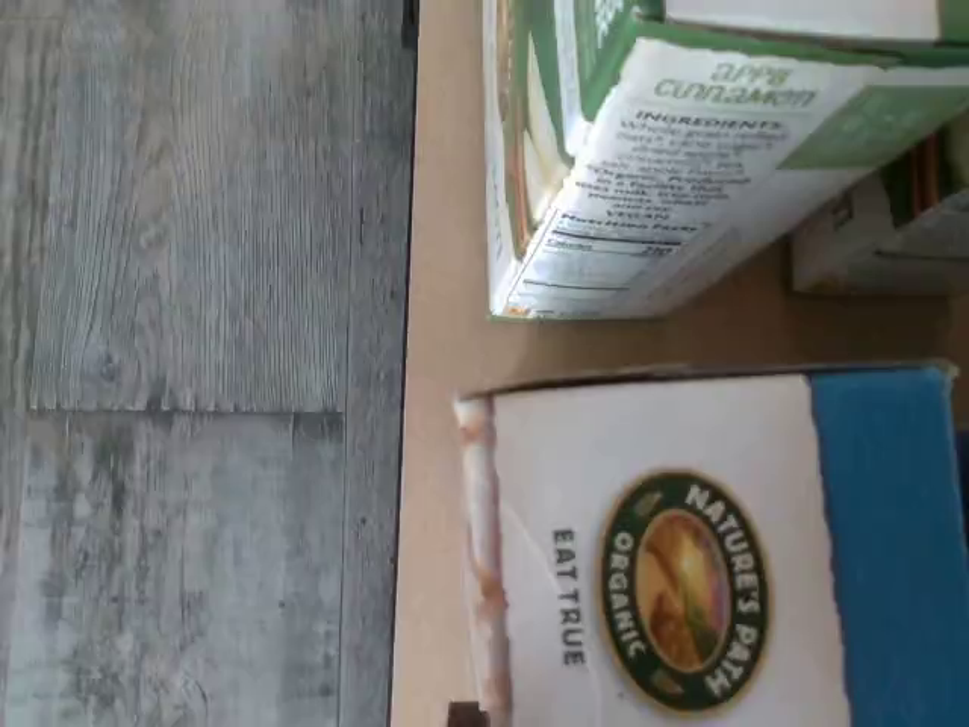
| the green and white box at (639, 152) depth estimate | 168 mm |
